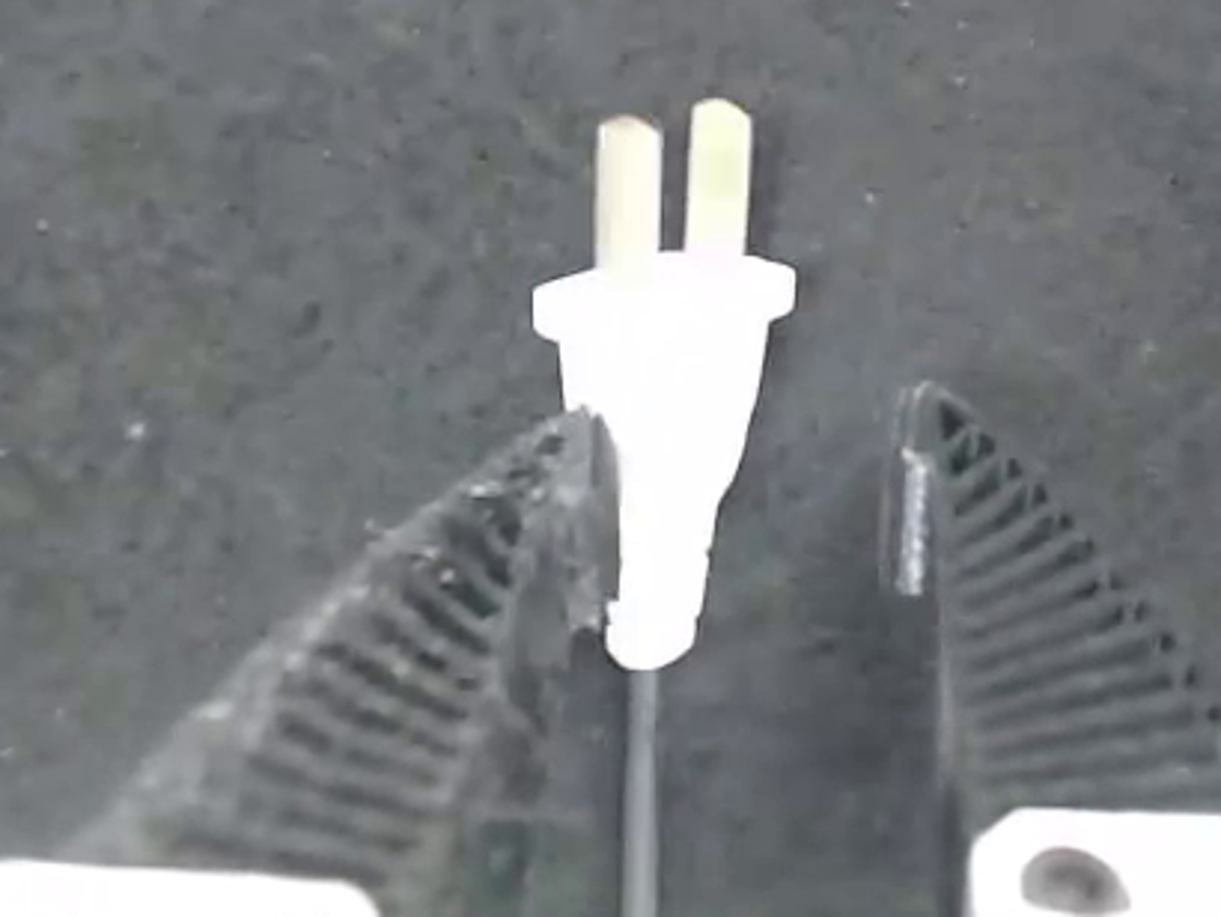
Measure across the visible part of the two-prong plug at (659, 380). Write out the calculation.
Real size ~ 2.0 cm
Edge pixels: (557, 350), (754, 409)
Size in pixels = sqrt((754 - 557)**2 + (409 - 350)**2) = 206 px
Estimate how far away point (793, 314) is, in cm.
13.1
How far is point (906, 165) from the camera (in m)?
0.132
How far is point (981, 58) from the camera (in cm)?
13.2
